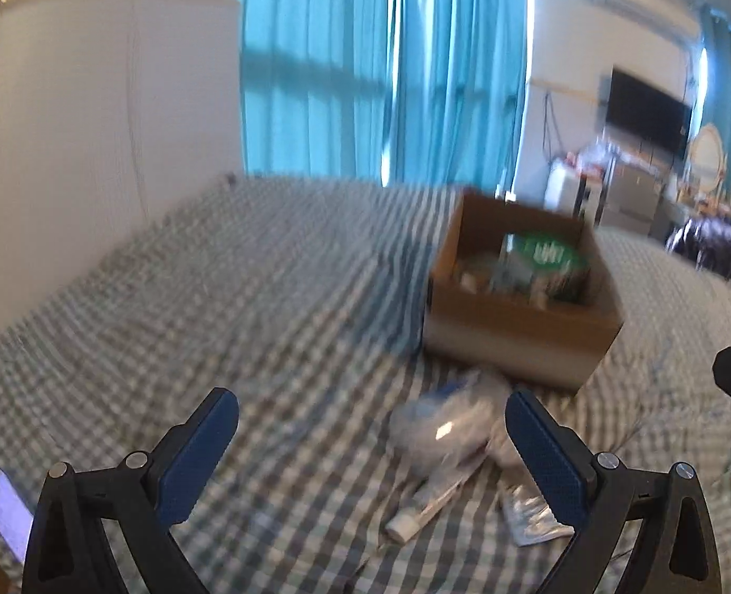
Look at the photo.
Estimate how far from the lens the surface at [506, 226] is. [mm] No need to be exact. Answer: Roughly 412mm.
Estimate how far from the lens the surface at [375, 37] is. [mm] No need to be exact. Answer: Roughly 1407mm.
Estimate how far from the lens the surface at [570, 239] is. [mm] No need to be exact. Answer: Roughly 376mm.
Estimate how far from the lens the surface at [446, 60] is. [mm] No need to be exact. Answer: Roughly 1732mm.
